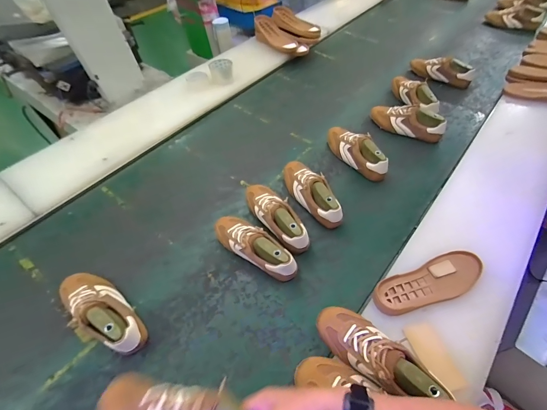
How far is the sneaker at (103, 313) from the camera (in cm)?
64.0
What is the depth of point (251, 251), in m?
0.696
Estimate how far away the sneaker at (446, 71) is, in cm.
123.5
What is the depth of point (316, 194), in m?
0.795
